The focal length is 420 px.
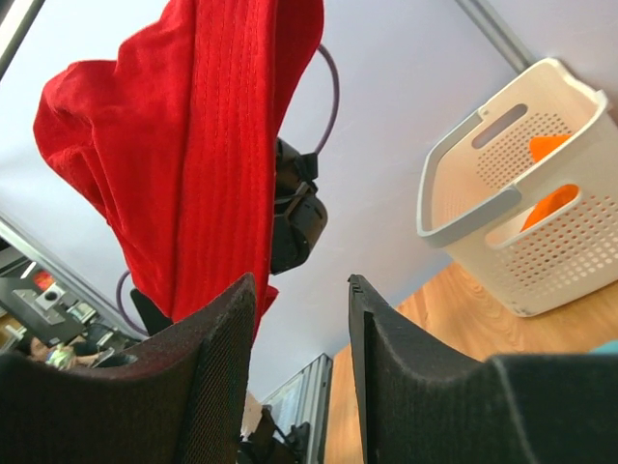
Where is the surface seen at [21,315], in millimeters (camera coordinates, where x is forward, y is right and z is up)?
(908, -621, -180)

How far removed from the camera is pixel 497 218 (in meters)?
0.476

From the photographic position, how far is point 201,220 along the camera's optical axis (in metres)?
0.202

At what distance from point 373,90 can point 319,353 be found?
2.047 ft

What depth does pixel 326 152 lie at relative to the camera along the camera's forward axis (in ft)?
2.777

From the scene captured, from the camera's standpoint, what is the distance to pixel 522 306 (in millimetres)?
552

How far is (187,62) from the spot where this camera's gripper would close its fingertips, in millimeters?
120

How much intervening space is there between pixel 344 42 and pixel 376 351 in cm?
78.5

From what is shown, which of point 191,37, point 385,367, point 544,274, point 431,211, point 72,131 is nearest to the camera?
point 385,367

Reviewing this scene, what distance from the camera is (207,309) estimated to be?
0.105m

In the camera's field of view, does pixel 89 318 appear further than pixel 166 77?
Yes

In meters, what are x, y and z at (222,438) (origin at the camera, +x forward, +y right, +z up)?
(0.094, -0.020, -0.047)

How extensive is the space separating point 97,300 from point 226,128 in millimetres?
996

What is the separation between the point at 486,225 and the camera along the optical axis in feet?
1.599

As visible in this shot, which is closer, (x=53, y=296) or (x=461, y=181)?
(x=461, y=181)

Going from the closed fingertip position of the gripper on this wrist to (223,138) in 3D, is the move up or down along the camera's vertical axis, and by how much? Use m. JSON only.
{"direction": "up", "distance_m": 0.061}

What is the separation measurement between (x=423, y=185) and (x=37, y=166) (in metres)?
0.840

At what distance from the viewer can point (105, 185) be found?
0.203 m

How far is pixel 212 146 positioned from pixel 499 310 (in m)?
0.576

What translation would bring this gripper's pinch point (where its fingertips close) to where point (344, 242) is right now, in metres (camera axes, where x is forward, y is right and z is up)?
(0.761, 0.080, -0.003)

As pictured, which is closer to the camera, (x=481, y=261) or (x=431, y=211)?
(x=481, y=261)

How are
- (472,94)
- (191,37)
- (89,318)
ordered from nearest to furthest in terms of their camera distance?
(191,37) < (472,94) < (89,318)

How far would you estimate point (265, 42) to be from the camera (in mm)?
179

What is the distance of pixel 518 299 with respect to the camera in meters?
0.546

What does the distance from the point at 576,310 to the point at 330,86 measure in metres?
0.564

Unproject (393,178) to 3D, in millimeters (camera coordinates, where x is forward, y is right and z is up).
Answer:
(846, 174, 110)

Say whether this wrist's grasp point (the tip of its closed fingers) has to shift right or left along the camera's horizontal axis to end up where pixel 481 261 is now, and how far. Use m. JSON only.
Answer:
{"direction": "right", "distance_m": 0.222}
